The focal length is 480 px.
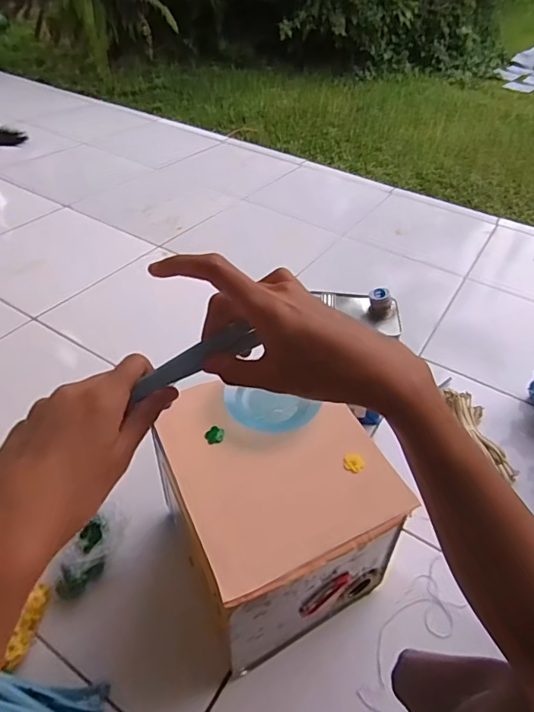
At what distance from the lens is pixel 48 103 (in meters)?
2.007

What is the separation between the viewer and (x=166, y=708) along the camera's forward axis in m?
0.640

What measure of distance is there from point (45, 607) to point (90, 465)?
1.878 feet

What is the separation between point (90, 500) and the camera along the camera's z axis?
0.847 ft

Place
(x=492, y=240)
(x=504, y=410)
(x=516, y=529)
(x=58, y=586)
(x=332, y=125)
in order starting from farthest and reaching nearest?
(x=332, y=125) → (x=492, y=240) → (x=504, y=410) → (x=58, y=586) → (x=516, y=529)

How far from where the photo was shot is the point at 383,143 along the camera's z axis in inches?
96.64

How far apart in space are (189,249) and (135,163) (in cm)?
85.6

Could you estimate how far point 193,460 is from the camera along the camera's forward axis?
0.605m

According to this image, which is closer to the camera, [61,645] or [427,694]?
[427,694]

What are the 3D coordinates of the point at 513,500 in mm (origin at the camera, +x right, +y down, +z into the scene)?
(151, 88, 293)

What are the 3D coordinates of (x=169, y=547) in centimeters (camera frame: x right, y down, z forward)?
(-13.9, 27.2, 74.2)

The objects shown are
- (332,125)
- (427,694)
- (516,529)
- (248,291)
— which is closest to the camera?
(248,291)

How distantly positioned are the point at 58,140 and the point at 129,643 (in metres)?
1.843

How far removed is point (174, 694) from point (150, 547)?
177 mm

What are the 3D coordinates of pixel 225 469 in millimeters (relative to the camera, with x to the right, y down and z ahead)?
(-48, 134, 604)

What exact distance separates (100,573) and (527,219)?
7.100 feet

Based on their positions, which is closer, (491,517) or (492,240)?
(491,517)

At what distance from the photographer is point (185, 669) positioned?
66.4 centimetres

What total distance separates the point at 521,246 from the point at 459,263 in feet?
0.708

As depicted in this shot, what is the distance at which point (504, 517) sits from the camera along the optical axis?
11.09 inches

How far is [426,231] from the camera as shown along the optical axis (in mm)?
1610

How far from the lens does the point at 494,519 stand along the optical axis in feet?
0.919

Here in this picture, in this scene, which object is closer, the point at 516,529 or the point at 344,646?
the point at 516,529
